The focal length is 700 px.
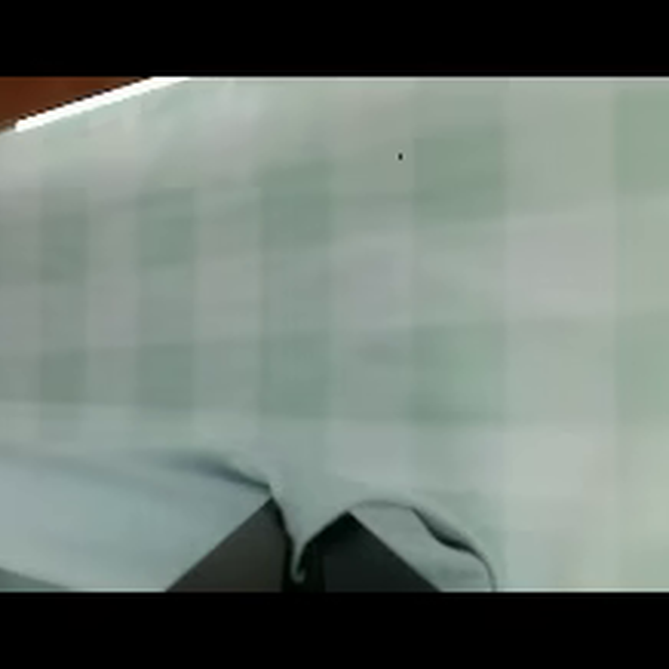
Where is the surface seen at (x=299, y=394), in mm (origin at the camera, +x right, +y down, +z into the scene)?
(-16, 28, 325)

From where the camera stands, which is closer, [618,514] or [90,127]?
[618,514]

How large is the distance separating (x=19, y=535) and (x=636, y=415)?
13.35 inches

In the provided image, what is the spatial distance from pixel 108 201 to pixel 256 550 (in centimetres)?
29.4

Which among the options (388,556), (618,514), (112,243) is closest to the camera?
(388,556)

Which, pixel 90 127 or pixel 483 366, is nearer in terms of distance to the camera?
pixel 483 366

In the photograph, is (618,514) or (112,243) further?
(112,243)

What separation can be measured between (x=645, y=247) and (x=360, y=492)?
0.490 feet

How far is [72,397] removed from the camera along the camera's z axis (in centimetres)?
39.2

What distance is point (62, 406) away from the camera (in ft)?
1.295

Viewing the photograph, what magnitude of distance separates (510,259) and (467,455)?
8.1 cm

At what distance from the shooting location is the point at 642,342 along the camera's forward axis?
264 mm

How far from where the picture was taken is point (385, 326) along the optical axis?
0.306m

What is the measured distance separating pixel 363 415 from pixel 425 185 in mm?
103

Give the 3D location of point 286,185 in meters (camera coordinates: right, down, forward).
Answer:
(-0.023, -0.071, 0.338)

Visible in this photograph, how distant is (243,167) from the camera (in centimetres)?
35.2

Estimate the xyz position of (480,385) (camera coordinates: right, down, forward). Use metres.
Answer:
(0.058, 0.020, 0.285)

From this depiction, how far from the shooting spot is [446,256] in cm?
29.6

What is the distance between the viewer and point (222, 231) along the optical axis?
35.3cm

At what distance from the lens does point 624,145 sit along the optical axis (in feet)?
0.899

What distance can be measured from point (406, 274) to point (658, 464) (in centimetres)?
12.0

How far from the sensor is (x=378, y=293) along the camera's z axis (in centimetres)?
30.8

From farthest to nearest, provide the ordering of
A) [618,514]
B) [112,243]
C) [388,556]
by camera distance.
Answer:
[112,243] > [618,514] > [388,556]
